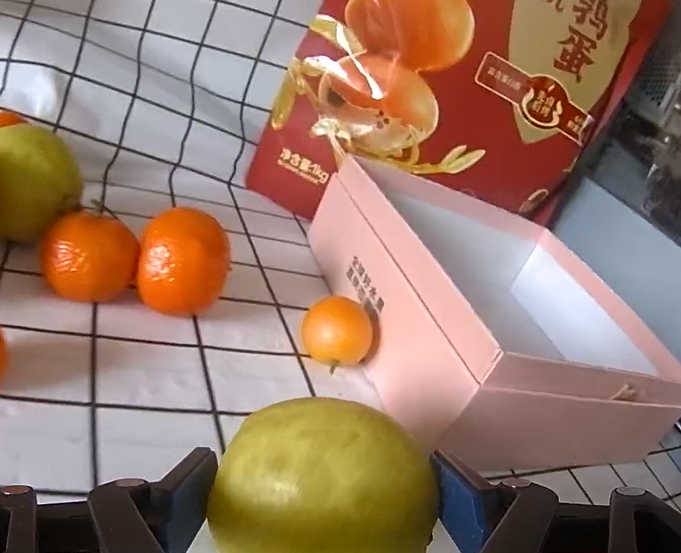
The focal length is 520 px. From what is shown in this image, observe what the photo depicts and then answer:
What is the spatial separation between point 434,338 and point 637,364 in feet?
0.643

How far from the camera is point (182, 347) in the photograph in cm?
21.6

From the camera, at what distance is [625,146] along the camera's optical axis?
46.5 centimetres

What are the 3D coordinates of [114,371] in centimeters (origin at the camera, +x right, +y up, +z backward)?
(-8.8, -3.6, -18.8)

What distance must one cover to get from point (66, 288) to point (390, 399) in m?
0.152

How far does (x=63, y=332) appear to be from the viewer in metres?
0.192

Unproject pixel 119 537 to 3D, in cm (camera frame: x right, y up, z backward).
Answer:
(-3.6, -4.2, -7.1)

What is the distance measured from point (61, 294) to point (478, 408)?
0.179m

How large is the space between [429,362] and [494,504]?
0.120 metres

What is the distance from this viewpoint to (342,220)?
31.4 centimetres

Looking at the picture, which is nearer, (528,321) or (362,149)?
(362,149)

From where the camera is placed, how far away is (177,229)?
0.213 meters

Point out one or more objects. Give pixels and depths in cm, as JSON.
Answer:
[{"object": "pink box", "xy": [463, 325], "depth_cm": 20.1}, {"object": "green citrus fruit", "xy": [323, 497], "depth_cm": 10.7}, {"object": "small kumquat", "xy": [337, 330], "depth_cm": 23.5}]

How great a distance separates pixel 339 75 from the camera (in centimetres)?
35.2

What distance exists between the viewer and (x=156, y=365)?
0.201 meters

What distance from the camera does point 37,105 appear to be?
11.04 inches

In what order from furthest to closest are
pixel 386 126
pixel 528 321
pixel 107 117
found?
pixel 528 321 > pixel 386 126 > pixel 107 117

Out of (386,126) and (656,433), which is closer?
(656,433)
